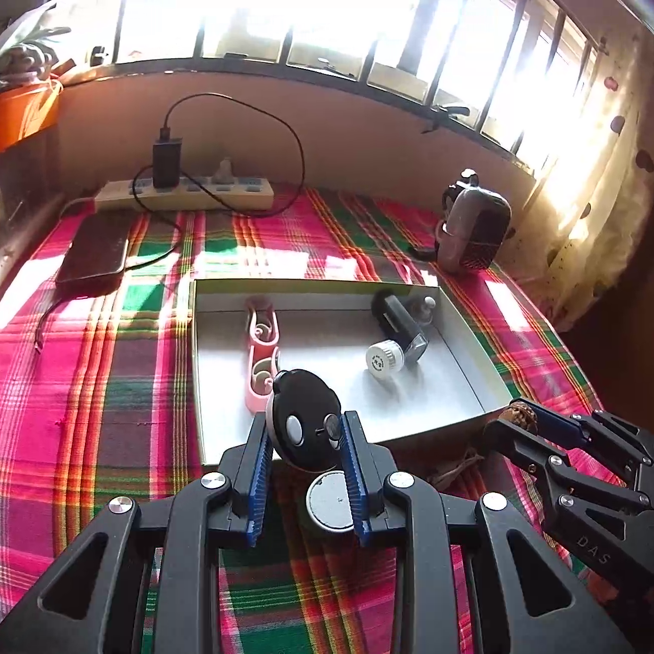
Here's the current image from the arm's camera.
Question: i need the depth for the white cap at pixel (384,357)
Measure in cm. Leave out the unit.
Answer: 22.9

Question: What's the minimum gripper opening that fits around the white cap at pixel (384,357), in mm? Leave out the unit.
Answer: 31

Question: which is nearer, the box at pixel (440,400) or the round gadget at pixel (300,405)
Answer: round gadget

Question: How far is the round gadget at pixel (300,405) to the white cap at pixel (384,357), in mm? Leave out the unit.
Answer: 131

